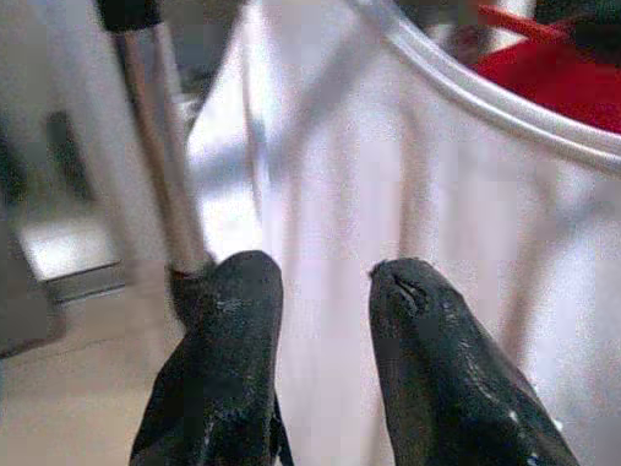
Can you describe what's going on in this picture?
Two dark gripper fingers reach toward a large, pale, shiny surface with a curved rim along its top. A pole with dark ends stands at the left, and something bright red shows beyond the rim at the upper right. The picture is blurry, and the gripper doesn't appear to be holding anything.

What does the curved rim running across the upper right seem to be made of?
Shiny metal or glossy plastic

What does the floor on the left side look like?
It is a smooth-looking, light beige or tan floor.

Compare the depth of the spot at pixel 495,134 and the spot at pixel 44,1; which is closer to the camera? Tell me briefly.
The spot at pixel 495,134, it seems.

